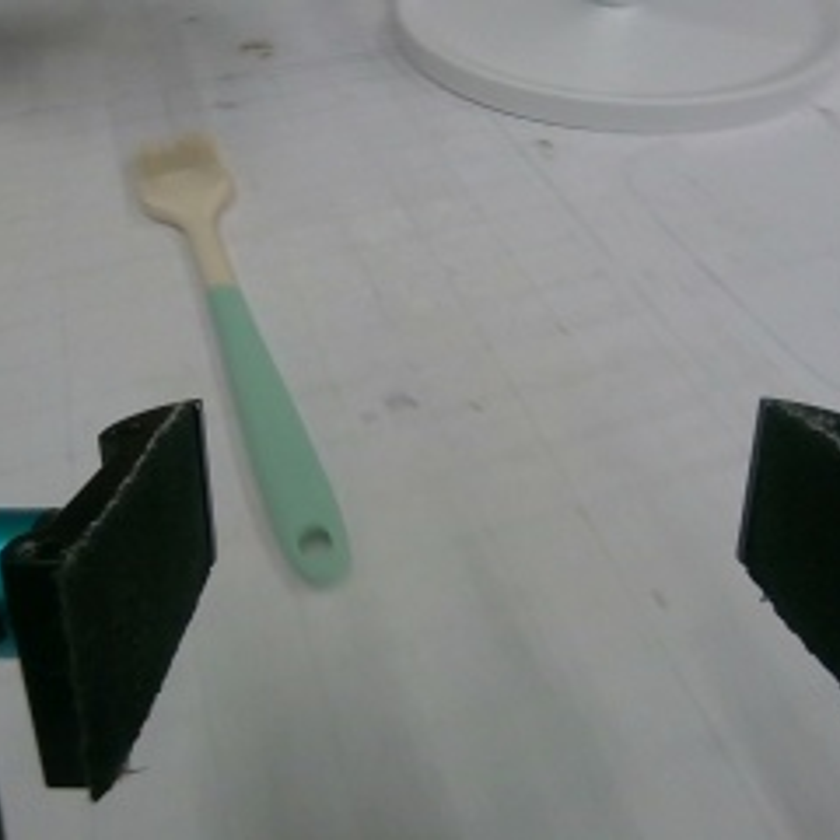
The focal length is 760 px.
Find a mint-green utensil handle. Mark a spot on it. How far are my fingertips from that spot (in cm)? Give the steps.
Where the fingertips would meet: at (458, 463), depth ≈ 11.2 cm
Mint-green utensil handle: at (292, 481), depth ≈ 19.2 cm
Ahead = object depth − fingertip depth = 19.2 − 11.2 = 8.0 cm
Right of the fingertips ≈ -3.5 cm
Down from the fingertips ≈ 0.9 cm
Straight-line distance = √(ahead² + right² + down²) = √(8.0² + (-3.5)² + 0.9²) = 8.8 cm
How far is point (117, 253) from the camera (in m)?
0.261
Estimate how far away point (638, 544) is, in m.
0.179
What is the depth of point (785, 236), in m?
0.256
